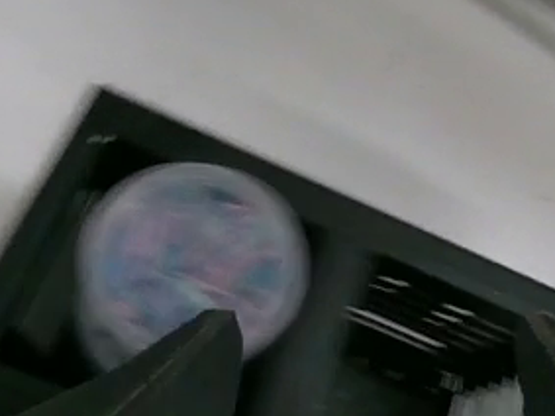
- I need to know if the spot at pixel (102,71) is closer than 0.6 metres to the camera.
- Yes
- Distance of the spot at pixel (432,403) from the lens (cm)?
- About 35.7 centimetres
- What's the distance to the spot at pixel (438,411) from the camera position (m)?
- About 0.356 metres
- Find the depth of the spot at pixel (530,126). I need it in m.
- About 0.434 metres
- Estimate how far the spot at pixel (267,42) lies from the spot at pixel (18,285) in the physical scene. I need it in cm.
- About 23.2 centimetres
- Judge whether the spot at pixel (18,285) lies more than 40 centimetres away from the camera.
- No
